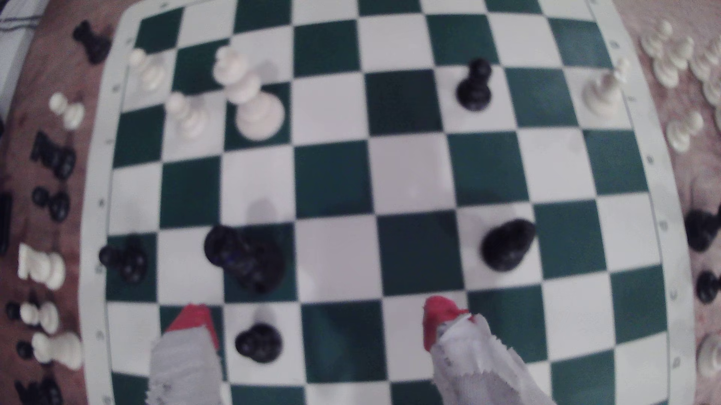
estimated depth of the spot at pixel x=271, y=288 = 20 centimeters
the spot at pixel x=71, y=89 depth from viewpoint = 24 centimeters
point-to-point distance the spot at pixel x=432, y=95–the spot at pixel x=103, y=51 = 22 centimeters
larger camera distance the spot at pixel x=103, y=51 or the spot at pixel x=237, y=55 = the spot at pixel x=103, y=51
